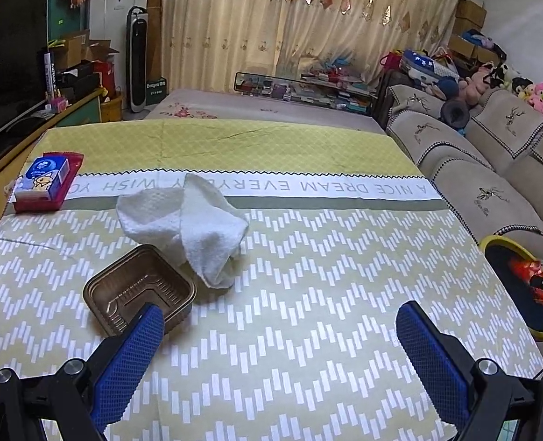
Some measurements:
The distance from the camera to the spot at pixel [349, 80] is 241.6 centimetres.
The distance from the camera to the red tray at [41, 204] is 24.8 centimetres.
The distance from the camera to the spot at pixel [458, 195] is 116.8 centimetres.
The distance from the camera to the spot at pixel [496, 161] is 145.9 centimetres.
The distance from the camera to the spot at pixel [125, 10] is 161.9 centimetres.
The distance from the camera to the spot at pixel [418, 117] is 170.4 centimetres.
